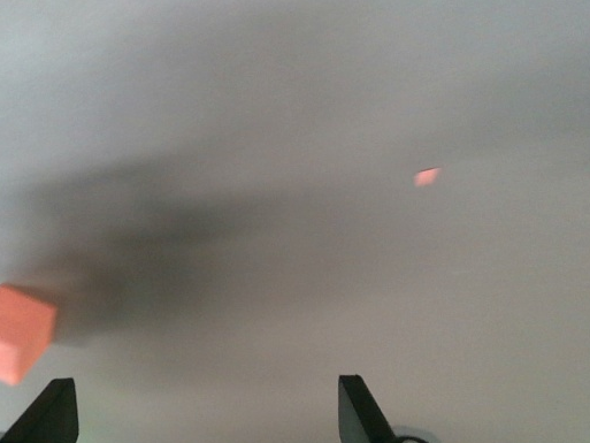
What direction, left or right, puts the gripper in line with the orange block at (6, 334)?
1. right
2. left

2.

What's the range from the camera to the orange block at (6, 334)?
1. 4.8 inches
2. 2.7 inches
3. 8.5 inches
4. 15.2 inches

4.

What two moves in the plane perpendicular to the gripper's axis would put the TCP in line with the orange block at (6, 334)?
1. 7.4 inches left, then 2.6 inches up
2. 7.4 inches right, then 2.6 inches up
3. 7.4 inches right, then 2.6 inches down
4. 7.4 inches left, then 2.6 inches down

4.

